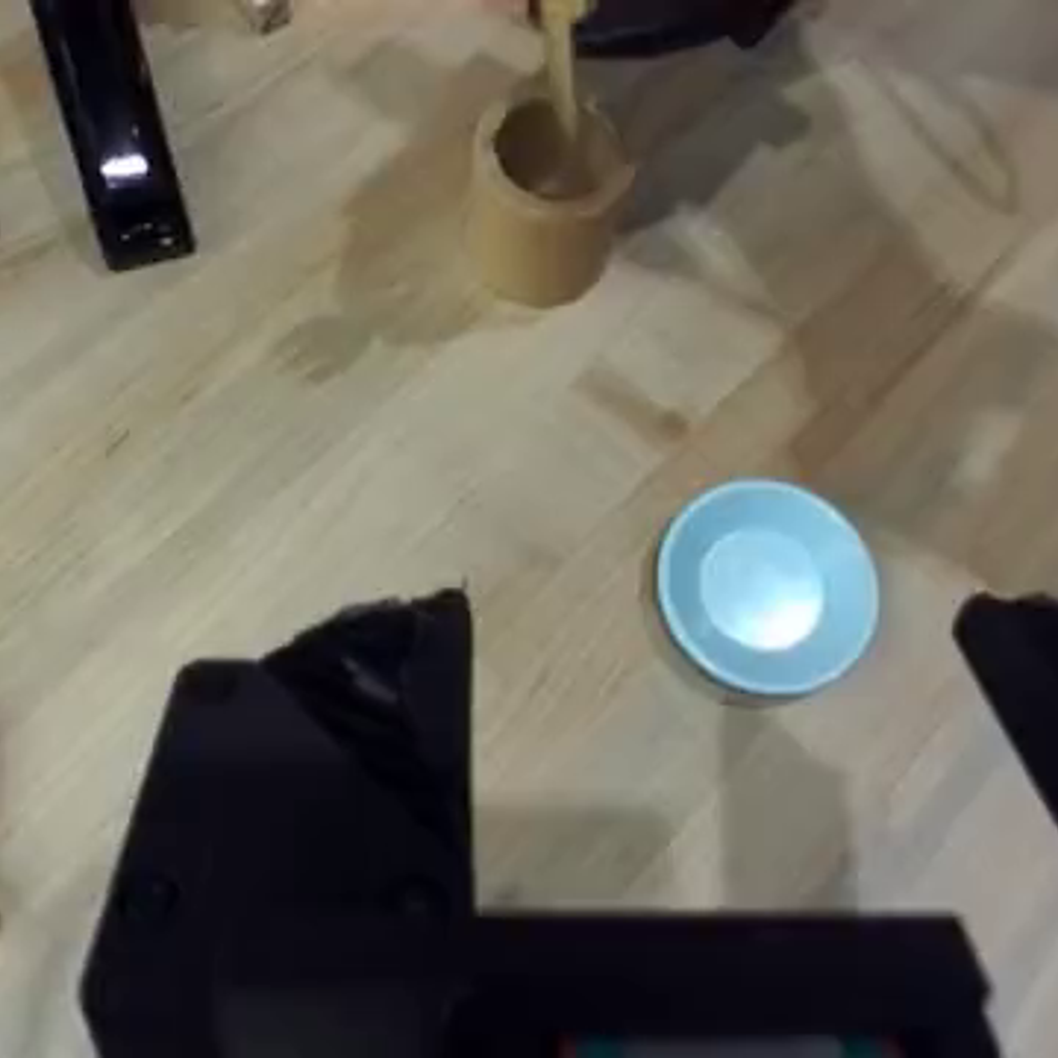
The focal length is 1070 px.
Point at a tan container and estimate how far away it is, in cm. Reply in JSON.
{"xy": [530, 204], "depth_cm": 36.9}
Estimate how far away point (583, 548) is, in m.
0.39
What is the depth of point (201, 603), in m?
0.37
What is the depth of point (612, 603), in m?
0.38
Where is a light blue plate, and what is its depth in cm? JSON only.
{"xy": [765, 562], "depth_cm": 38.9}
